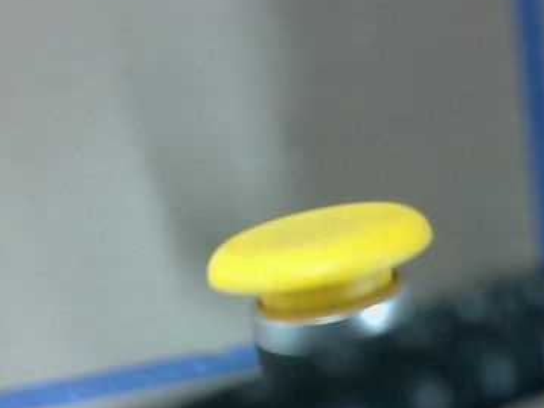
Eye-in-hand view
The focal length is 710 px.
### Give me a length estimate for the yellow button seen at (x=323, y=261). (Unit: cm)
5

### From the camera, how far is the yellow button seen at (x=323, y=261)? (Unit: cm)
15

